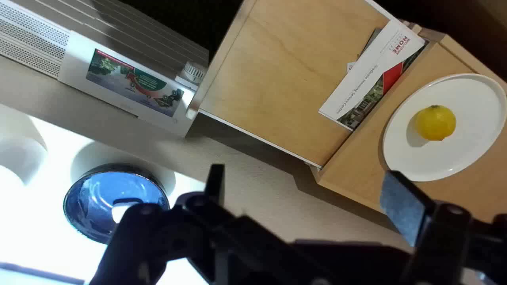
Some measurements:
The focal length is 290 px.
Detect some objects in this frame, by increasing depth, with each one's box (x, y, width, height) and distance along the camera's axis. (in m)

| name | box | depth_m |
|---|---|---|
| yellow lemon | [415, 105, 41, 36] | 0.609 |
| white plate | [383, 74, 124, 107] | 0.621 |
| white radiator | [0, 0, 208, 136] | 0.641 |
| blue bowl | [63, 163, 107, 81] | 0.643 |

